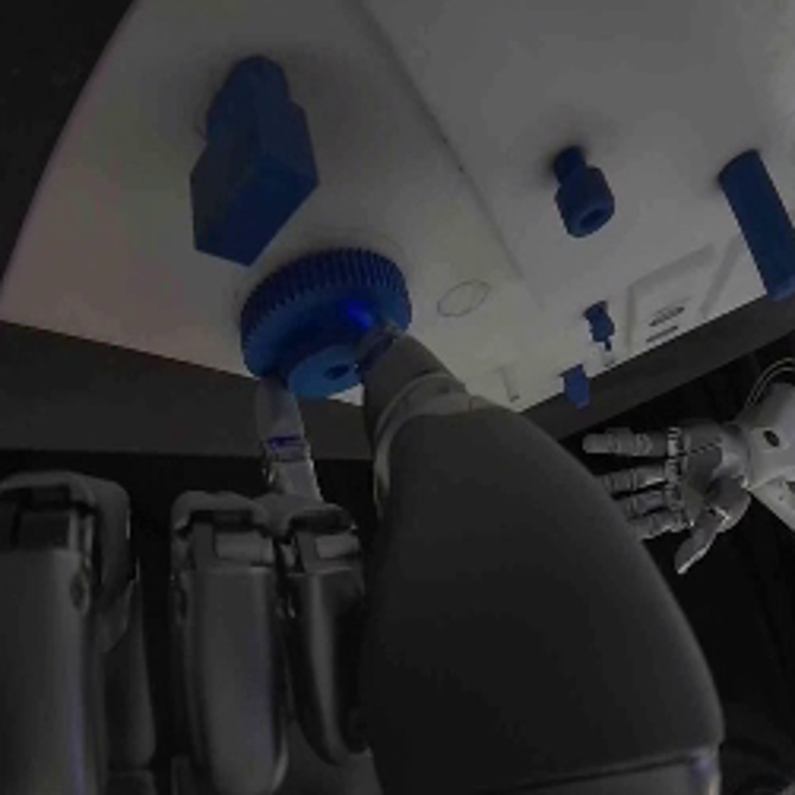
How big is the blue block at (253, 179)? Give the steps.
Physical size ≈ 3.0 cm
Edges: (231, 261), (282, 75)
Size in the image = √((282 - 231)² + (261 - 75)²) = 193 px
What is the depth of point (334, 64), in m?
0.072
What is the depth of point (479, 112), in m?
0.074
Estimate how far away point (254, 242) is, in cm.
7.1
